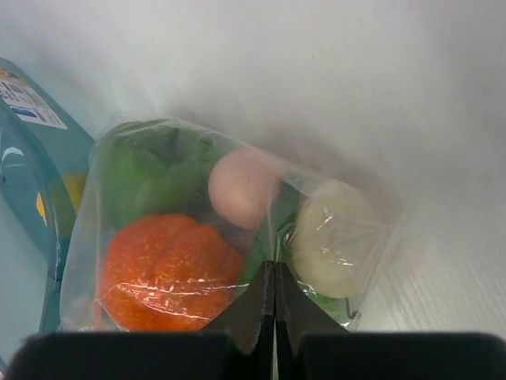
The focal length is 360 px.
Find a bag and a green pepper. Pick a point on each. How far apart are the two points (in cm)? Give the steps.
Bag: at (187, 206), depth ≈ 18.4 cm
Green pepper: at (154, 165), depth ≈ 19.3 cm
Offset across the image ≈ 3.1 cm
Depth offset = 19.3 - 18.4 = 0.9 cm
Straight-line distance = √(offset across the image² + depth offset²) = √(3.1² + 0.9²) = 3.2 cm
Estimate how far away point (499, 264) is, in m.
0.169
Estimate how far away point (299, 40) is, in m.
0.209
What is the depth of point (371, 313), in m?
0.209
